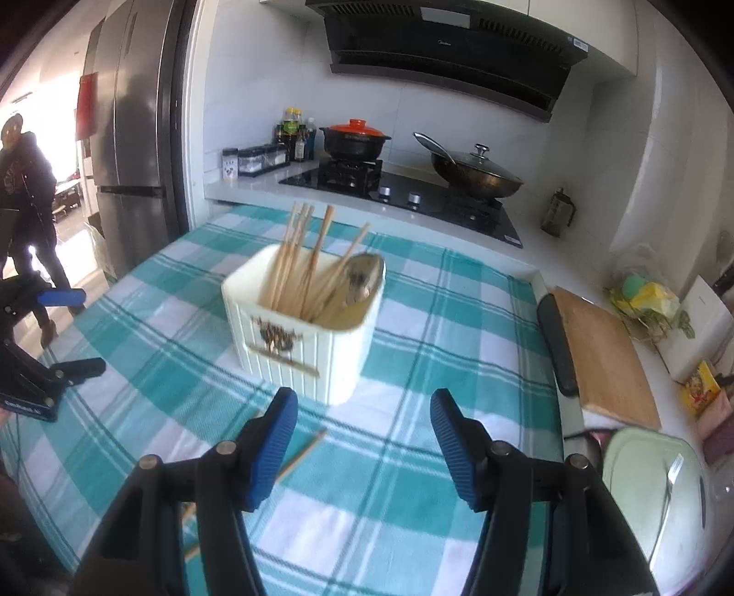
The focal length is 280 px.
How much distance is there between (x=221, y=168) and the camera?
79.2 centimetres

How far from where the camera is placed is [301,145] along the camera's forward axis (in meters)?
1.025

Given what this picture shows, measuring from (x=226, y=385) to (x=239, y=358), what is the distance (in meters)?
0.040

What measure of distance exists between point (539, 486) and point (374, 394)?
294mm

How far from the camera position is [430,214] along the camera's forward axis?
0.722m

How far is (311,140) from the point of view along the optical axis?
1061 mm

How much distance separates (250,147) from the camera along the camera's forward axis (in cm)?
82.5

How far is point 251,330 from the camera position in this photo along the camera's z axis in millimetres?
281

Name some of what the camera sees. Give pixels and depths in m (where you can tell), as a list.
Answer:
- lidded wok (476, 174): 0.672 m
- red lid (357, 129): 0.776 m
- wooden board (600, 358): 0.339 m
- fridge (133, 138)
- person (28, 193)
- loose chopstick (303, 452): 0.278 m

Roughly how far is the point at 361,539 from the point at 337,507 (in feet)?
0.140

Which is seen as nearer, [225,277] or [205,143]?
[225,277]

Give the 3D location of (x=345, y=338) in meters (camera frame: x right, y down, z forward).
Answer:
(-0.015, 0.019, 0.252)

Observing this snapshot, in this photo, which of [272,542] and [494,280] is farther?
[494,280]

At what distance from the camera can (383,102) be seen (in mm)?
923

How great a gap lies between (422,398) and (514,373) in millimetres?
175

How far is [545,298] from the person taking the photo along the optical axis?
49.9 cm

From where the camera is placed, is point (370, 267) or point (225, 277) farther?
point (225, 277)

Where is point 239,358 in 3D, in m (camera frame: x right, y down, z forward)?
(-0.154, 0.051, 0.329)
